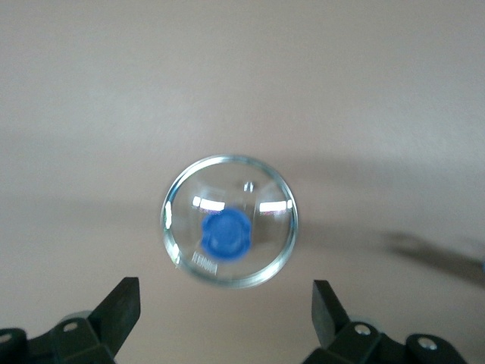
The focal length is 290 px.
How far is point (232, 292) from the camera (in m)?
0.39
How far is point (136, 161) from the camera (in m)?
0.37
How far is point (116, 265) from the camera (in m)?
0.39
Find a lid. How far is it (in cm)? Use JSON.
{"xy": [229, 216], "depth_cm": 32.2}
